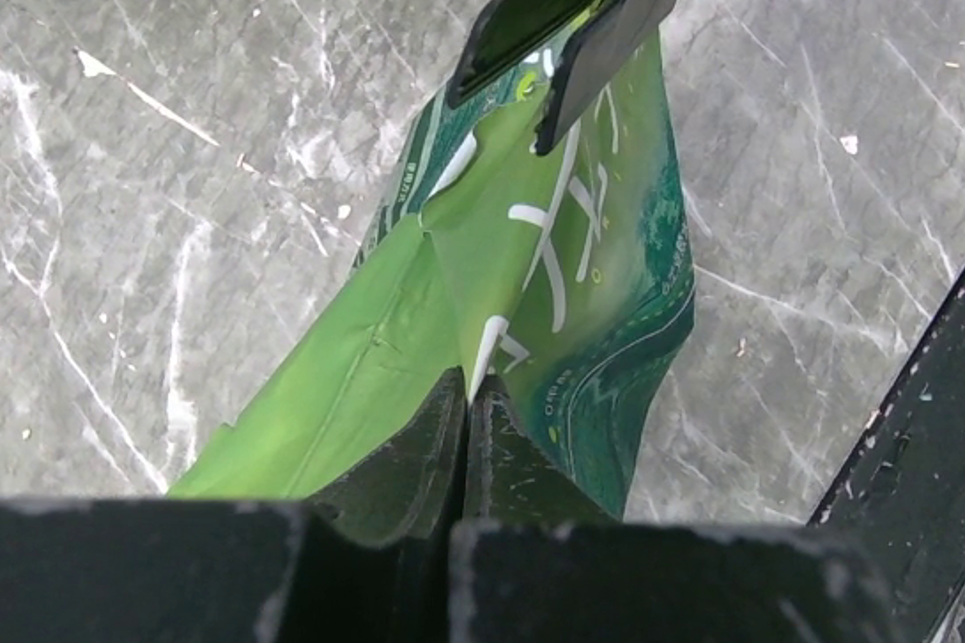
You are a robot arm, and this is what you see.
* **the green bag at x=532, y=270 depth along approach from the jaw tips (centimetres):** 1.1
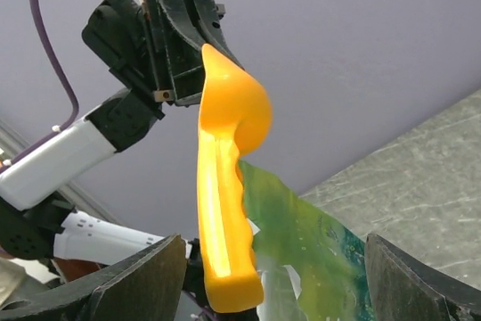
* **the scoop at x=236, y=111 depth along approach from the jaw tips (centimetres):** 9.4
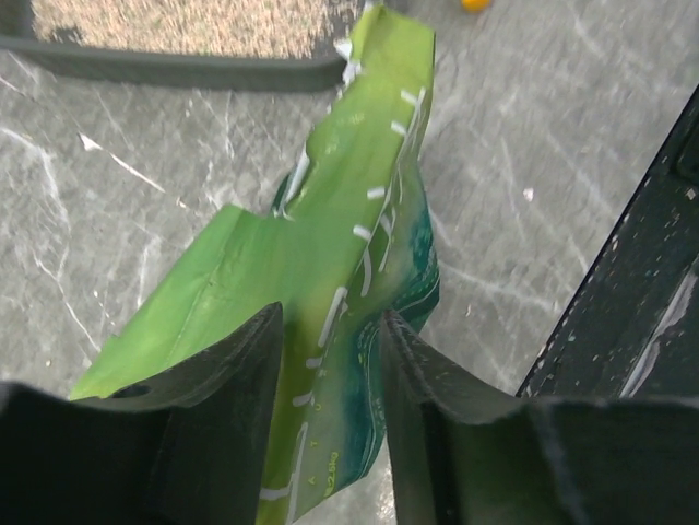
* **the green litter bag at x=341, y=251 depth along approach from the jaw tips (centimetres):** 2.1
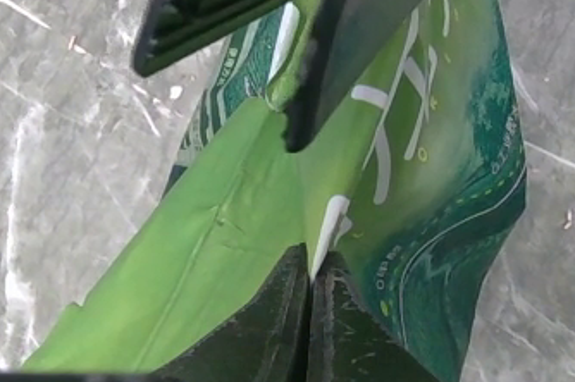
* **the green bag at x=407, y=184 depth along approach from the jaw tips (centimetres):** 2.6
